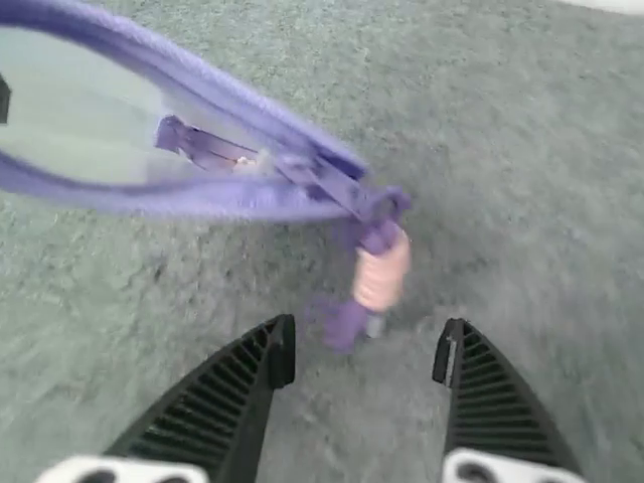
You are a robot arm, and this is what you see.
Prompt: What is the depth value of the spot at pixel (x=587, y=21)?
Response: 13.9 inches.

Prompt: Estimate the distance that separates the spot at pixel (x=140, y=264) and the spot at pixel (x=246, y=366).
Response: 8.6 inches.

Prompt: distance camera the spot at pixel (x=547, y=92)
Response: 12.9 inches.

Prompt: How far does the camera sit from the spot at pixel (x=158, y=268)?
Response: 11.6 inches.

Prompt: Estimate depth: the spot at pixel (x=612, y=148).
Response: 11.9 inches.

